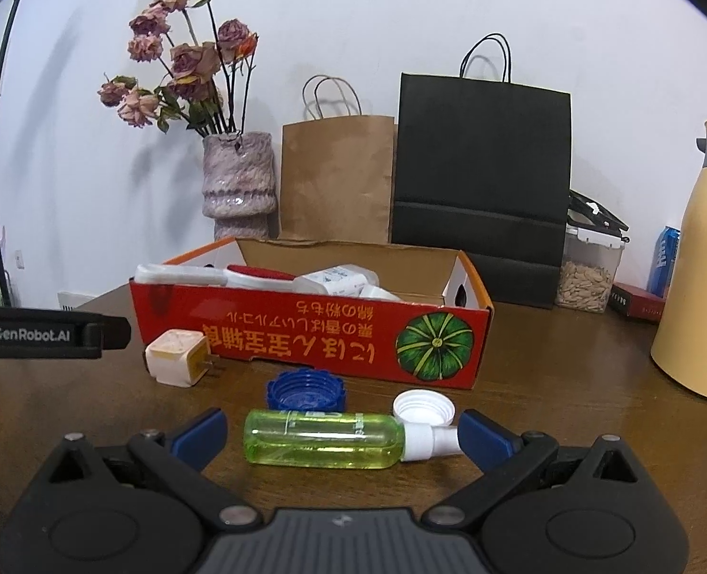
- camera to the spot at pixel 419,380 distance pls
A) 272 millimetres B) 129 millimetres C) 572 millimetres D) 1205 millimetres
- A) 272 millimetres
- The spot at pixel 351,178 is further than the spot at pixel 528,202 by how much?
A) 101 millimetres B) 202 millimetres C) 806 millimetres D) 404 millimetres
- A) 101 millimetres
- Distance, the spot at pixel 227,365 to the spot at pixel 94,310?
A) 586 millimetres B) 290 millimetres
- B) 290 millimetres
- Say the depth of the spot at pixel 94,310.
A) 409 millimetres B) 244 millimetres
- A) 409 millimetres
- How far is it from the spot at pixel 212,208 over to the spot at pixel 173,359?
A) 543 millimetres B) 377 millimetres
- B) 377 millimetres
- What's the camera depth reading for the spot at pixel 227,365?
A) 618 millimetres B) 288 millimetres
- B) 288 millimetres
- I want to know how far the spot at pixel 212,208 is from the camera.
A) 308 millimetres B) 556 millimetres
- B) 556 millimetres
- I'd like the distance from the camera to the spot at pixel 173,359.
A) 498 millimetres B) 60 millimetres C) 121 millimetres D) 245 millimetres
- D) 245 millimetres
